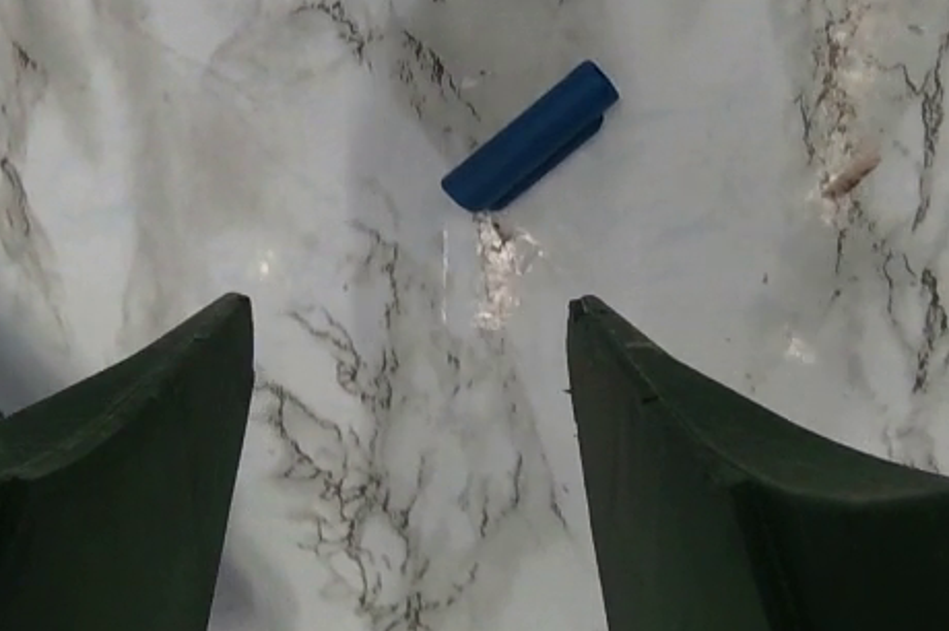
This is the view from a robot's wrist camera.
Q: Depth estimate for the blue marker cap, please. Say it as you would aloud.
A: One hundred seventy-two millimetres.
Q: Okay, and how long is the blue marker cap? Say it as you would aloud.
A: Forty-two millimetres.
